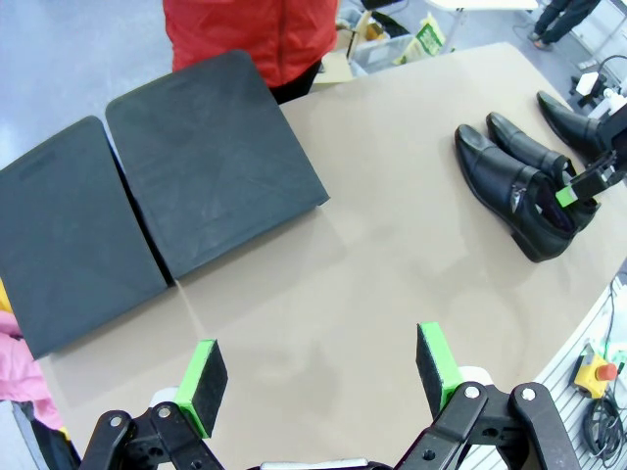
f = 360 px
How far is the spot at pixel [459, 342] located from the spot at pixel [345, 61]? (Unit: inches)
Roughly 58.0 in.
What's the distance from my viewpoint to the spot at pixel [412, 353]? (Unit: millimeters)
Roughly 449 mm.
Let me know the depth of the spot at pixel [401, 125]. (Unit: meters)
Roughly 0.579 m.
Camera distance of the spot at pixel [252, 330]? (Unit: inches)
Roughly 17.2 in.
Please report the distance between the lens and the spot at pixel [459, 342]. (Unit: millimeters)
Roughly 461 mm.
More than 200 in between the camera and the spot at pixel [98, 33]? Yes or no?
No.
